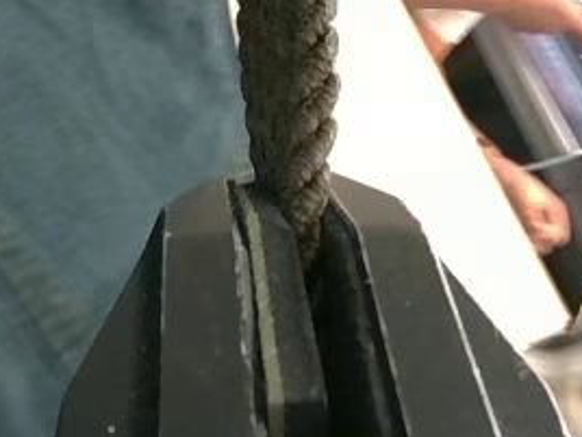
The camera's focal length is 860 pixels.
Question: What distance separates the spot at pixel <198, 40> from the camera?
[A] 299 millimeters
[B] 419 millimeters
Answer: [A]

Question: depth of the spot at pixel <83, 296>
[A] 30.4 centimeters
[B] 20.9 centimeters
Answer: [B]

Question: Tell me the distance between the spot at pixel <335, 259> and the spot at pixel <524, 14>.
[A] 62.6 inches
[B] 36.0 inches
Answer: [B]

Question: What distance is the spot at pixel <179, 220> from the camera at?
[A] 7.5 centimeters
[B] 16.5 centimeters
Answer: [A]

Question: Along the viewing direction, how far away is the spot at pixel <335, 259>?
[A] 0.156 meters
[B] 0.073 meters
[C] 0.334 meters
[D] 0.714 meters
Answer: [B]

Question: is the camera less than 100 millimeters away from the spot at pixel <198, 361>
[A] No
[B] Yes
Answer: [B]

